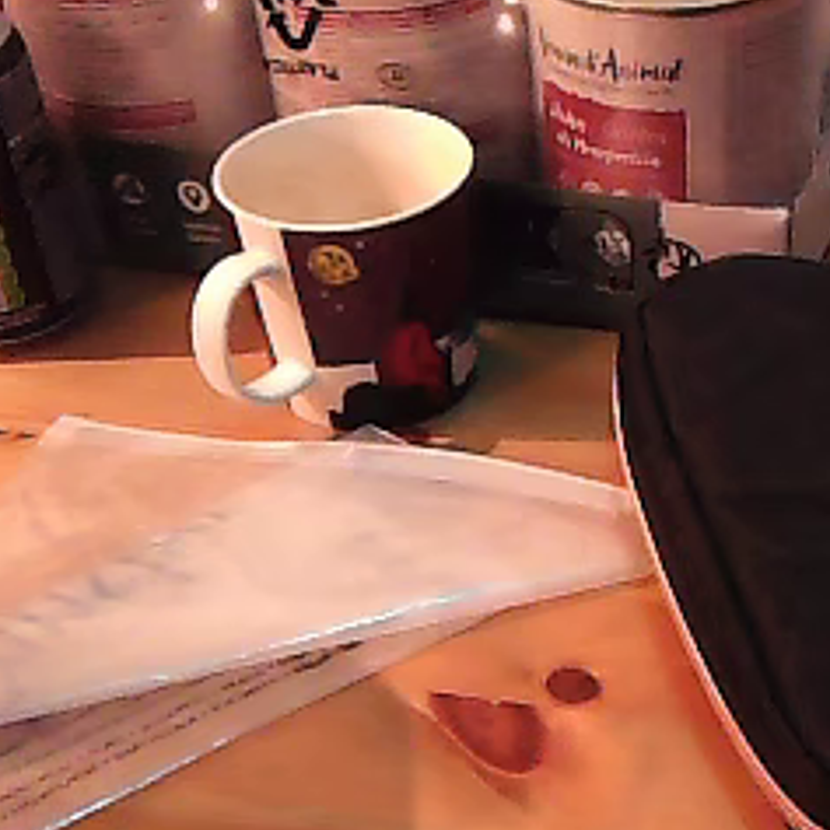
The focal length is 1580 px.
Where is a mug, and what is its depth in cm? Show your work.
Pixel: (379, 309)
Opposite edges: (334, 110), (334, 425)
Size in the image = 425 - 110 = 315 px
Actual size ~ 10.7 cm
Depth = focal length * actual size / size in the image = 1580 * 10.7 / 315 = 53.7 cm
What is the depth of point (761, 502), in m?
0.432
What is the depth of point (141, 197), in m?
0.597
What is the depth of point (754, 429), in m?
0.455
